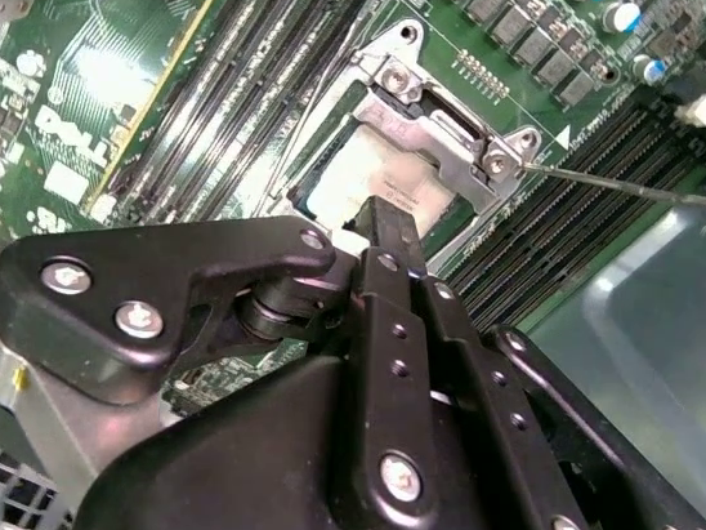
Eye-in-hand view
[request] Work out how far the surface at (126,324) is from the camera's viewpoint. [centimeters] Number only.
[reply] 6.9
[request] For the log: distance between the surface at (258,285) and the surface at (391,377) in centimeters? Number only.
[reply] 4.0
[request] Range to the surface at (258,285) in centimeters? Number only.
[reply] 10.8
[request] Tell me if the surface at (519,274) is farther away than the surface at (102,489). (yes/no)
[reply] Yes.
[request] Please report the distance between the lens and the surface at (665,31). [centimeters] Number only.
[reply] 16.5
